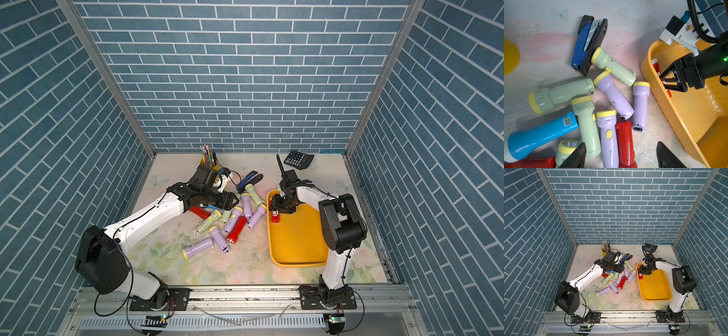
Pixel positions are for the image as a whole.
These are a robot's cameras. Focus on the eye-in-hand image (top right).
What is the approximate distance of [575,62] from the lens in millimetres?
232

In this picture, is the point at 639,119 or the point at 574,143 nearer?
the point at 574,143

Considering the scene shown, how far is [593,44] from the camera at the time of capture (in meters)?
0.240

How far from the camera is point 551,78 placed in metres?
0.237

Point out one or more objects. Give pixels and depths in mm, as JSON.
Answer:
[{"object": "red neighbour", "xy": [625, 142], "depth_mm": 208}, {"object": "lilac flashlight", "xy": [609, 138], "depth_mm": 198}]

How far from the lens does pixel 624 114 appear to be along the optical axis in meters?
0.224

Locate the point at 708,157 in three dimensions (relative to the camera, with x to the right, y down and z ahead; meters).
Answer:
(0.266, 0.196, 0.244)

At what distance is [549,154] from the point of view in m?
0.202

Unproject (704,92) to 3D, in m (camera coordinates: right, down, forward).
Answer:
(0.336, 0.031, 0.334)

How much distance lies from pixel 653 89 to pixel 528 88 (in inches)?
12.10

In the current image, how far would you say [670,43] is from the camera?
0.711 ft

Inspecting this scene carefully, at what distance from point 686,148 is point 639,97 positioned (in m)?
0.193

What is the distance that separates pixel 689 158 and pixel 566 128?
36.1 centimetres

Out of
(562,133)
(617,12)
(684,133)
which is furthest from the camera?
(617,12)

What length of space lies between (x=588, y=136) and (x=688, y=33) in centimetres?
28.5

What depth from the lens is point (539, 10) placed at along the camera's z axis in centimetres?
26.9

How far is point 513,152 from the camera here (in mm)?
158

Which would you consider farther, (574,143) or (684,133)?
(684,133)
